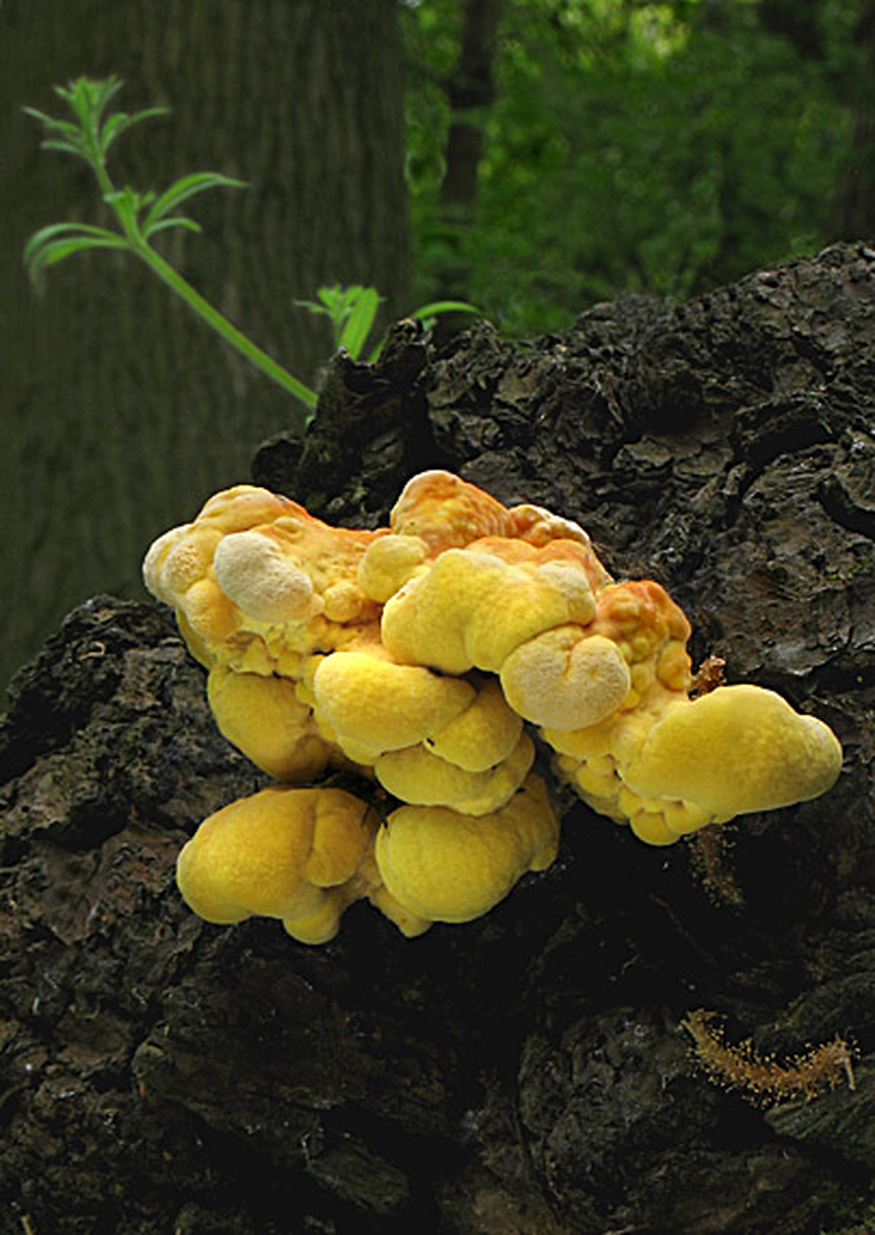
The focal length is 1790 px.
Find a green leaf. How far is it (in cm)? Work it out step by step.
Position in the image: (185, 193)
Opposite edges: (144, 219), (243, 180)
Span in the image = sqrt((243 - 144)^2 + (219 - 180)^2) = 106 px
Physical span ≈ 2.6 cm
Distance = focal length * physical span / span in the image = 1790 * 2.6 / 106 = 43.9 cm
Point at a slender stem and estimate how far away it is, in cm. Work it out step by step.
Position in the image: (206, 306)
Opposite edges: (89, 161), (308, 419)
Span in the image = sqrt((308 - 89)^2 + (419 - 161)^2) = 338 px
Physical span ≈ 8.4 cm
Distance = focal length * physical span / span in the image = 1790 * 8.4 / 338 = 44.5 cm
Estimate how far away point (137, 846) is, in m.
0.351
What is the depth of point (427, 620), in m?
0.289
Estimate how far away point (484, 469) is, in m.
0.358
